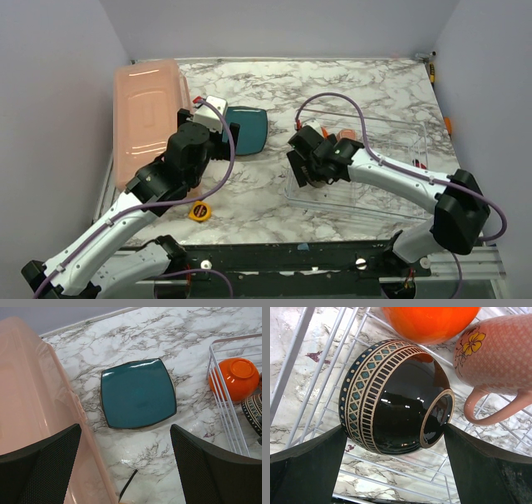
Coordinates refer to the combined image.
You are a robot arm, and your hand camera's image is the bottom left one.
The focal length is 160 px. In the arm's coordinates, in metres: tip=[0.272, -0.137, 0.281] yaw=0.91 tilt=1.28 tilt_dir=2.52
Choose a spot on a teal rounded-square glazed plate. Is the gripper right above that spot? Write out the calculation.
Teal rounded-square glazed plate: at (138, 393)
Spot straight below the gripper: (142, 457)
Offset right in the picture ≈ -0.003 m
Offset up in the picture ≈ 0.156 m
Picture right, in the arm's axes = (cos(yaw), sin(yaw)) = (cos(0.91), sin(0.91)) = (0.614, 0.790)
Picture up, in the arm's axes = (-sin(yaw), cos(yaw)) = (-0.790, 0.614)
Move = offset right · picture right + offset up · picture up = -0.003 · (0.614, 0.790) + 0.156 · (-0.790, 0.614) = (-0.125, 0.093) m
Goal = tip + move = (0.272, -0.137) + (-0.125, 0.093) = (0.147, -0.044) m
Length of the move = √((-0.125)² + 0.093²) = 0.156 m
Lined up (within 0.02 m)? 0.156 ≥ 0.02, so no
